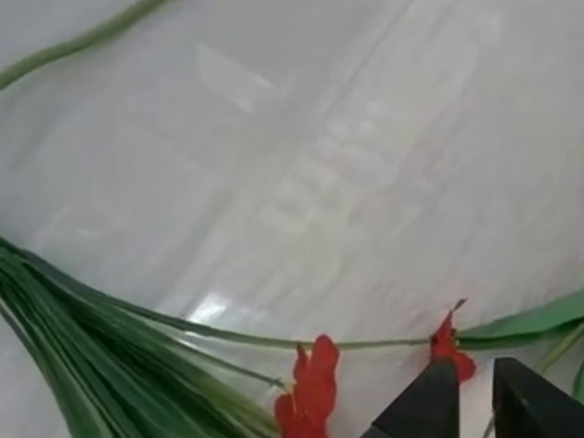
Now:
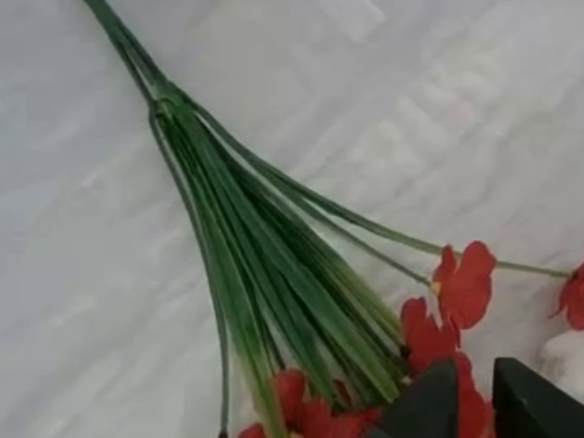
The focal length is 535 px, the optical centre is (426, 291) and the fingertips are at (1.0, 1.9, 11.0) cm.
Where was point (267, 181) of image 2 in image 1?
[108, 313]
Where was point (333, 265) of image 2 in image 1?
[195, 381]
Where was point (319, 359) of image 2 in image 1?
out of view
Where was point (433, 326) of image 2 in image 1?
[300, 422]
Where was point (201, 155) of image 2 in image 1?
[35, 301]
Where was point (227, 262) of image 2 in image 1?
[80, 404]
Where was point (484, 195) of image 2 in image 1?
[337, 281]
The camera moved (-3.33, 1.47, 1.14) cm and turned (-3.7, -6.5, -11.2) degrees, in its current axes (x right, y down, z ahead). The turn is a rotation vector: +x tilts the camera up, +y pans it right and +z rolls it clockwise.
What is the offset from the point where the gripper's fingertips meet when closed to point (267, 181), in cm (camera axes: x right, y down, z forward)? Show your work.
In image 1: (108, 313)
Lens distortion: small
Without the rotation = (108, 313) rotated by (3.7, 6.5, 11.2) degrees = (189, 225)
Parallax in x = 189 - 267 = -78 px
Pixels from centre = 189 - 426 = -237 px
Depth = (focal length × move right - pixels from centre × move ahead) / parallax = (535 × (-3.33) - (-237) × 1.14) / (-78) = (-1781.55 - (-270.18)) / (-78) = -1511.37 / (-78) = 19.4 cm
Right of the camera = (x - centre x) × depth / focal length = (267 - 426) × 19.4 / 535 = -5.8 cm
Down from the camera = (y - centre y) × depth / focal length = (181 - 291) × 19.4 / 535 = -4.0 cm
Offset = (right, down, depth) - fingertips = (-5.8, -4.0, 19.4) - (1.0, 1.9, 11.0) = (-6.8, -5.9, 8.4) cm
Between the fingers? no
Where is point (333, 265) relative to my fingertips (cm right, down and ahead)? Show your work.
In image 1: (195, 381)
Lens distortion: small
Without the rotation = (195, 381) rotated by (3.7, 6.5, 11.2) degrees = (256, 305)
Parallax in x = 256 - 333 = -77 px
Pixels from centre = 256 - 426 = -170 px
Depth = (focal length × move right - pixels from centre × move ahead) / parallax = (535 × (-3.33) - (-170) × 1.14) / (-77) = (-1781.55 - (-193.8)) / (-77) = -1587.75 / (-77) = 20.6 cm
Right of the camera = (x - centre x) × depth / focal length = (333 - 426) × 20.6 / 535 = -3.6 cm
Down from the camera = (y - centre y) × depth / focal length = (265 - 291) × 20.6 / 535 = -1.0 cm
Offset = (right, down, depth) - fingertips = (-3.6, -1.0, 20.6) - (1.0, 1.9, 11.0) = (-4.6, -2.9, 9.6) cm
Between the fingers? no
